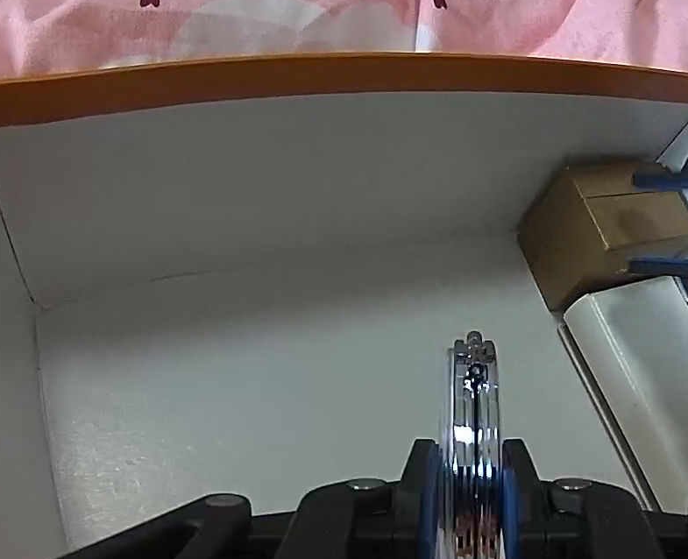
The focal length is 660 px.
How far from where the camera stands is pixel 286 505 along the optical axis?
23.4 centimetres

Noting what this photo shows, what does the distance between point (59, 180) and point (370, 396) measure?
0.482 feet

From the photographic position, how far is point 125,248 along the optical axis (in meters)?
0.245

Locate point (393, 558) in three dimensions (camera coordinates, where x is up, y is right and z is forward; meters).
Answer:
(-0.044, 0.007, 0.096)

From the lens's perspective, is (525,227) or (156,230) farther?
(525,227)

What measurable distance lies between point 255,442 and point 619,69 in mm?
204

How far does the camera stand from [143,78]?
0.180m

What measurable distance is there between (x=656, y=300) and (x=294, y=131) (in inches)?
7.46

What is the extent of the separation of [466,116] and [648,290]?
131 millimetres

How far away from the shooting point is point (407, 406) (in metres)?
0.265

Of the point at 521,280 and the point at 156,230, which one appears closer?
the point at 156,230

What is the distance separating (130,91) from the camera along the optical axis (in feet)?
0.597

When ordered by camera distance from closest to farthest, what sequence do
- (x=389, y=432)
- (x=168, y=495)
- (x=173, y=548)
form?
(x=173, y=548) < (x=168, y=495) < (x=389, y=432)

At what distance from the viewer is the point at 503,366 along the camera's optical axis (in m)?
0.282

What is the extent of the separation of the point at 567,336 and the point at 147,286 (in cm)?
19.2

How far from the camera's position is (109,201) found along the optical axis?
219 mm

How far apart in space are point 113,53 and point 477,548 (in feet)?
0.912

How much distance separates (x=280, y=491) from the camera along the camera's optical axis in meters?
0.236

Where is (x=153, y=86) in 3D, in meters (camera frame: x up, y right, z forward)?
(0.057, -0.058, 0.184)

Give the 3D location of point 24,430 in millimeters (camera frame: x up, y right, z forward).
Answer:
(-47, -105, 190)

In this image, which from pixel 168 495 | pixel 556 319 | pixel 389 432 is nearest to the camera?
pixel 168 495

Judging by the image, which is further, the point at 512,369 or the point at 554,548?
the point at 512,369

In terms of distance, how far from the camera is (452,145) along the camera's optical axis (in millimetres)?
251
